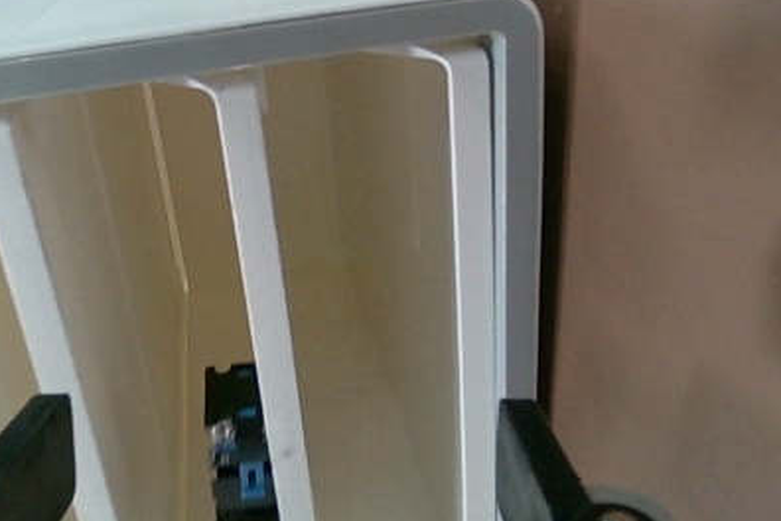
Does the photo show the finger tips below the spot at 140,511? no
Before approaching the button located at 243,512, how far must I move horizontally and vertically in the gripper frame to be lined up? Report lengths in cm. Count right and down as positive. -2.2, 7.6
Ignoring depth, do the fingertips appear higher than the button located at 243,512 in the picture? yes
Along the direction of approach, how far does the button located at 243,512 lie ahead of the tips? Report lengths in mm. 104
